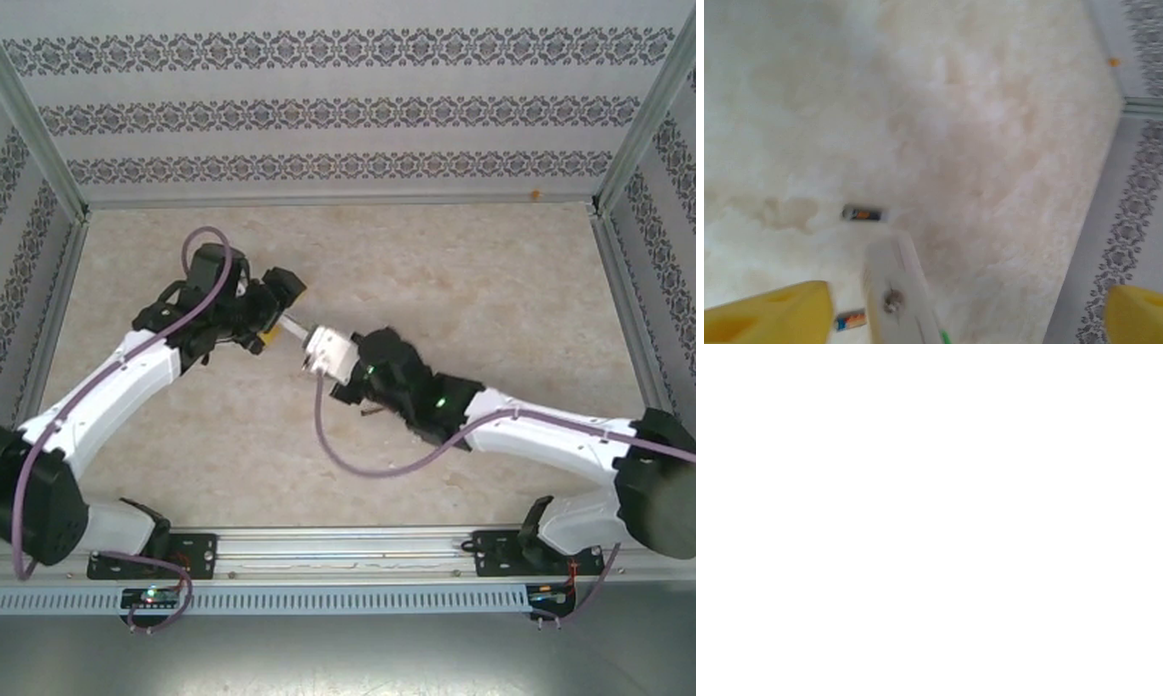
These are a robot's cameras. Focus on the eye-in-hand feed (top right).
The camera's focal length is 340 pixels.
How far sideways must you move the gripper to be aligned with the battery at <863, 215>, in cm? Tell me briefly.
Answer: The side-to-side move that centers the gripper on the battery at <863, 215> is 8.9cm left.
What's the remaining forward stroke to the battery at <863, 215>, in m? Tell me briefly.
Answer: Along the tool axis, the battery at <863, 215> sits beyond the tool tip by 0.167m.
